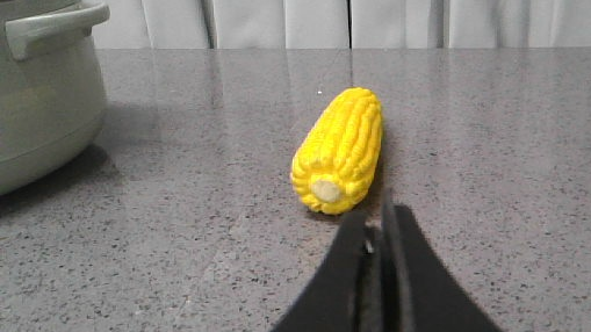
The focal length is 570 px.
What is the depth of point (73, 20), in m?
0.365
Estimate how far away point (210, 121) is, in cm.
53.1
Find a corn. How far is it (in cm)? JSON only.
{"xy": [340, 149], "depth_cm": 35.1}
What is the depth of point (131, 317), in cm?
27.4
